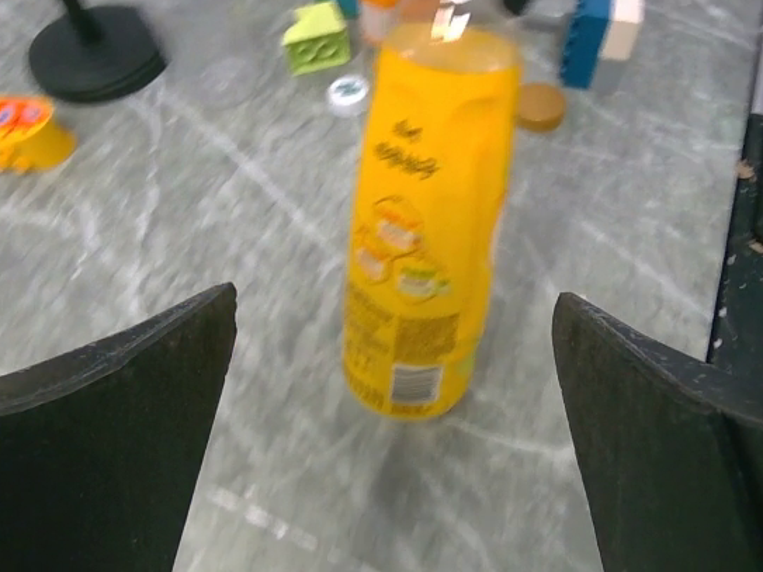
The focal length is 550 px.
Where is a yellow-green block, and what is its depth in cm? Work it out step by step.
Pixel: (315, 41)
Edge pixels: (307, 6), (323, 68)
Span in pixels = √((323 − 307)² + (68 − 6)²) = 64 px
Physical span ≈ 4.7 cm
Distance from the camera = focal length × physical span ÷ span in pixels = 550 × 4.7 ÷ 64 = 40.4 cm
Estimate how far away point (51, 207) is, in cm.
36.4
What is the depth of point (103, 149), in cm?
39.1
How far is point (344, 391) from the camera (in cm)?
29.5
